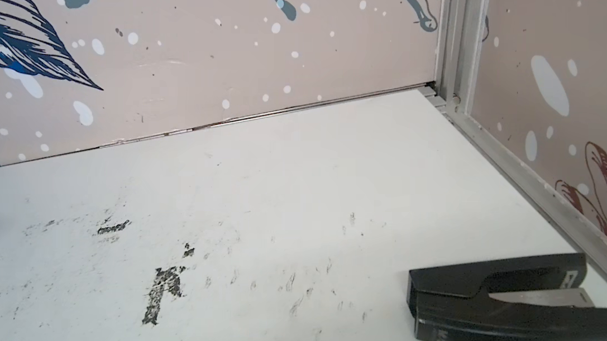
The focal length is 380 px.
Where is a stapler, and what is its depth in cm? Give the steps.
Location: (512, 303)
Endpoints: (414, 318), (592, 305)
Span in pixels = sqrt((592 - 414)^2 + (318 - 305)^2) = 178 px
Actual span ≈ 9.3 cm
Depth = focal length * actual span / span in pixels = 380 * 9.3 / 178 = 19.9 cm
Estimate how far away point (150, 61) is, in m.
0.430
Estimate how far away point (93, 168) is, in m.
0.392
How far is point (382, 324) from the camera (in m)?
0.229
